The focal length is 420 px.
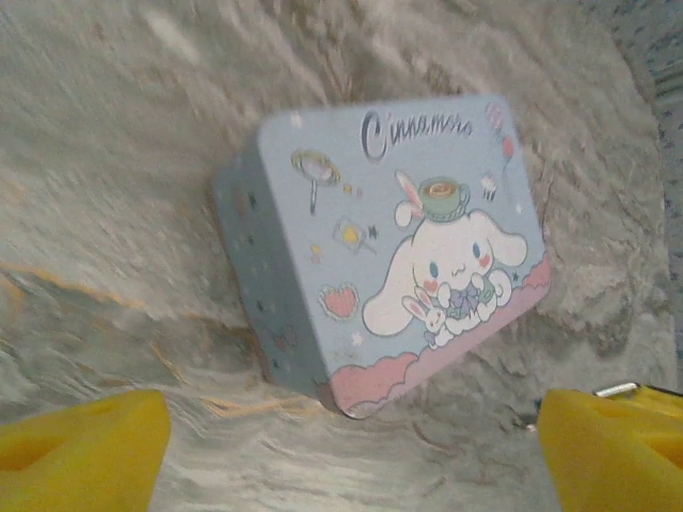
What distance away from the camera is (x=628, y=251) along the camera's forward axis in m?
0.511

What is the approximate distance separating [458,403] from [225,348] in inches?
7.26

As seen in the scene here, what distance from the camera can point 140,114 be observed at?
0.669 feet

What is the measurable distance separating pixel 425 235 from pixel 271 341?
0.297 feet

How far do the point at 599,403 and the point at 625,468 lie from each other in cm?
1.7

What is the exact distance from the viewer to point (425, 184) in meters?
0.206

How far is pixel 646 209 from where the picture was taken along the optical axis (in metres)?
0.558

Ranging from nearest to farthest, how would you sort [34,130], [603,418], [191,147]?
[603,418] < [34,130] < [191,147]

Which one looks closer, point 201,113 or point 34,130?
point 34,130

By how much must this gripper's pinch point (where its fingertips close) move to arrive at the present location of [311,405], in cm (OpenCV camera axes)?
(-2.2, 5.1, 14.8)

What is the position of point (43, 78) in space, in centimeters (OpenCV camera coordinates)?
(-13.4, -7.9, 18.2)

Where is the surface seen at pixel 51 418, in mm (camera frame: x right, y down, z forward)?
(-54, 29, 75)

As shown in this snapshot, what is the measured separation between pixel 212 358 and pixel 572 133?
1.460 ft

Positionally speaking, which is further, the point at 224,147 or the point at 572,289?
the point at 572,289

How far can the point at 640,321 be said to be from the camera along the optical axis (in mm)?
510

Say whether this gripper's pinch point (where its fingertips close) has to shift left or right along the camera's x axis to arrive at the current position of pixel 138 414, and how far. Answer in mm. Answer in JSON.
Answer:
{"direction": "left", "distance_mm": 42}

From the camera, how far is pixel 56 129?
18.3cm

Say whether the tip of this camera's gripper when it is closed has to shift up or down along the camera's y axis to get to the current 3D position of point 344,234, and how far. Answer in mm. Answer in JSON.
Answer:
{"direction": "up", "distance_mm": 44}

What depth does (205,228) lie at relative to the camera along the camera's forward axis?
0.711 ft

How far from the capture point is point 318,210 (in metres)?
0.169

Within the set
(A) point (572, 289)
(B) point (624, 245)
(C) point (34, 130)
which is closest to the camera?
(C) point (34, 130)

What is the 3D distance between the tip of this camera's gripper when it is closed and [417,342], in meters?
0.105

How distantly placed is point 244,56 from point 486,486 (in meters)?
0.346

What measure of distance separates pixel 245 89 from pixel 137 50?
0.187 ft

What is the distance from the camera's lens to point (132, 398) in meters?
0.084

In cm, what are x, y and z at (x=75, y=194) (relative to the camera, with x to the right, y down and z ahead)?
(-12.1, -2.8, 18.5)

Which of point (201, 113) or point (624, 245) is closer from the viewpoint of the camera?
point (201, 113)
